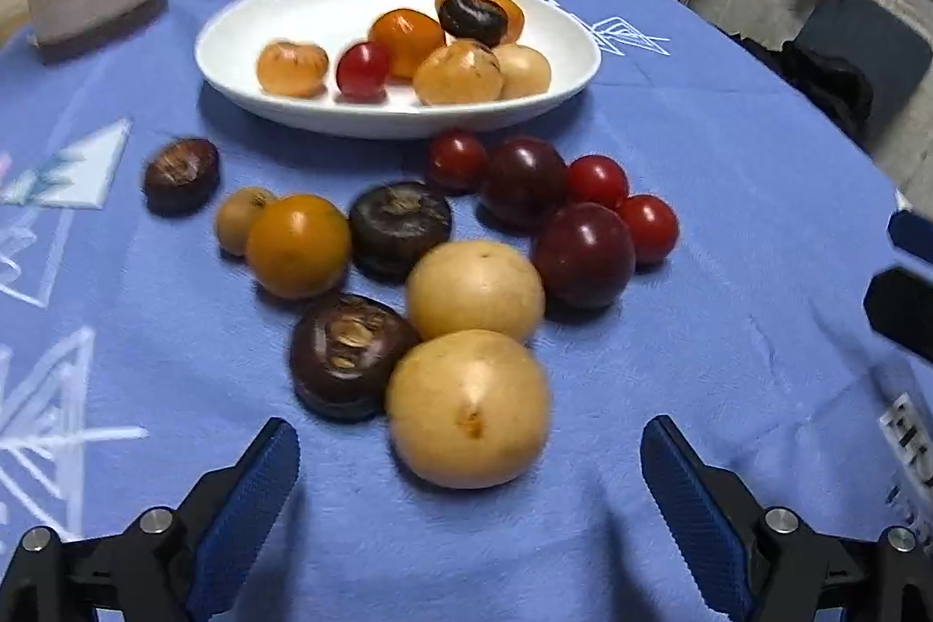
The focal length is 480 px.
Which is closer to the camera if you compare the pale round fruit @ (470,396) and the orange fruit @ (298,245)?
the pale round fruit
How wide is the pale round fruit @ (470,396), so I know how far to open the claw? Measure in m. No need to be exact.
0.04 m
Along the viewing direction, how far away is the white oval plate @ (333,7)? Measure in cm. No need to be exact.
32 cm
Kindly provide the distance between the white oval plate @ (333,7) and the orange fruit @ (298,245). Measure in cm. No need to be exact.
28 cm
